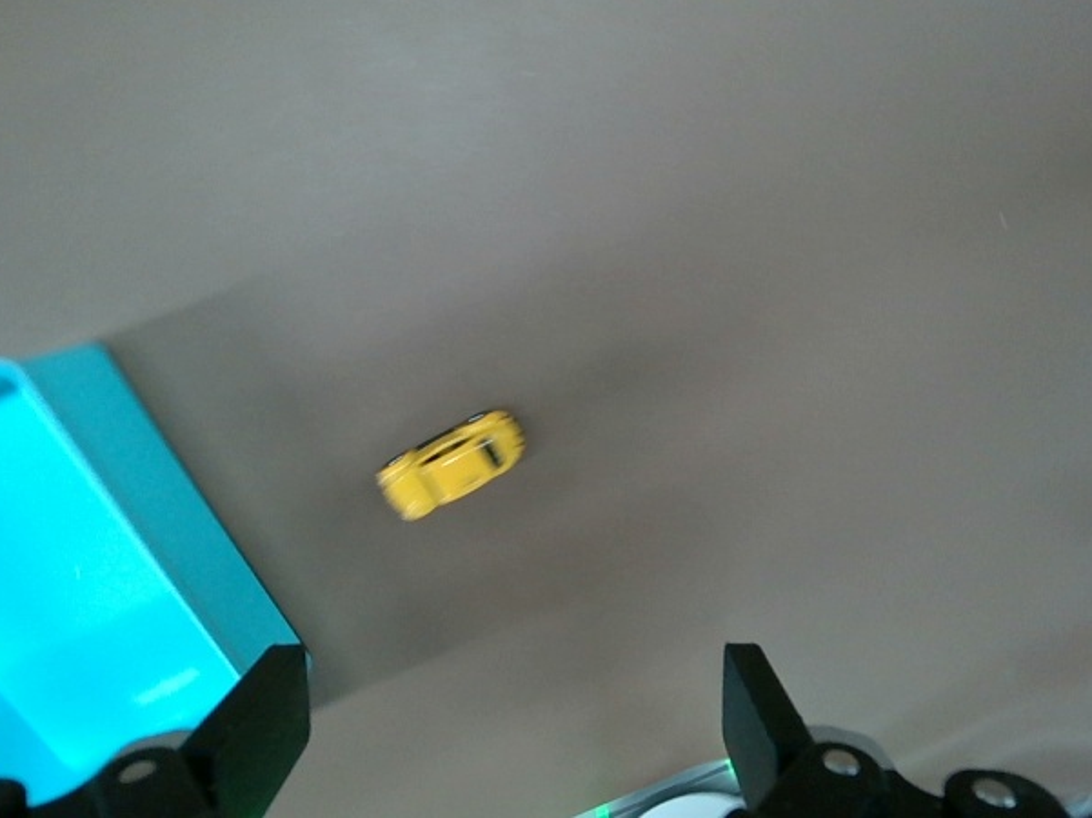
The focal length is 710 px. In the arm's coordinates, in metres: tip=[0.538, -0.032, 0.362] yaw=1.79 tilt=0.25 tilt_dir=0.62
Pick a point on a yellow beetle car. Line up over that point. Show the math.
Yellow beetle car: at (453, 464)
Where the gripper would land: (495, 317)
Gap right in the image ≈ -0.035 m
Gap up in the image ≈ -0.095 m
Image right, in the arm's axes = (cos(yaw), sin(yaw)) = (cos(1.79), sin(1.79)) = (-0.217, 0.976)
Image up, in the arm's axes = (-sin(yaw), cos(yaw)) = (-0.976, -0.217)
Move = gap right × image right + gap up × image up = -0.035 × (-0.217, 0.976) + (-0.095) × (-0.976, -0.217) = (0.100, -0.014) m
Goal = tip + move = (0.538, -0.032) + (0.100, -0.014) = (0.638, -0.046) m
Length of the move = √(0.100² + (-0.014)²) = 0.101 m
Lined up before moving (within 0.02 m)? 0.101 ≥ 0.02, so no
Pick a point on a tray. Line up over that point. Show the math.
Tray: at (175, 491)
Where the gripper would land: (495, 317)
Gap right in the image ≈ -0.232 m
Gap up in the image ≈ -0.109 m
Image right, in the arm's axes = (cos(yaw), sin(yaw)) = (cos(1.79), sin(1.79)) = (-0.217, 0.976)
Image up, in the arm's axes = (-sin(yaw), cos(yaw)) = (-0.976, -0.217)
Move = gap right × image right + gap up × image up = -0.232 × (-0.217, 0.976) + (-0.109) × (-0.976, -0.217) = (0.157, -0.203) m
Goal = tip + move = (0.538, -0.032) + (0.157, -0.203) = (0.695, -0.235) m
Length of the move = √(0.157² + (-0.203)²) = 0.257 m
Lined up before moving (within 0.02 m)? 0.257 ≥ 0.02, so no
